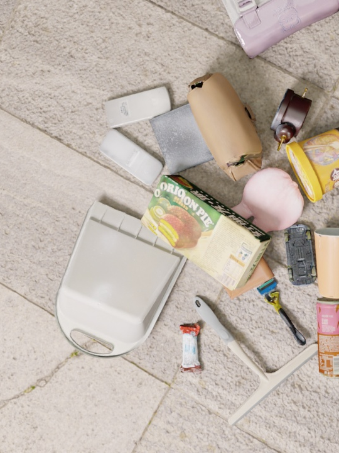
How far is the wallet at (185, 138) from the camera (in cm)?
114.5
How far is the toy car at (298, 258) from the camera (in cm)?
111.6
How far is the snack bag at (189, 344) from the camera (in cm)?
116.7
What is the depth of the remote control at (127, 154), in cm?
117.0
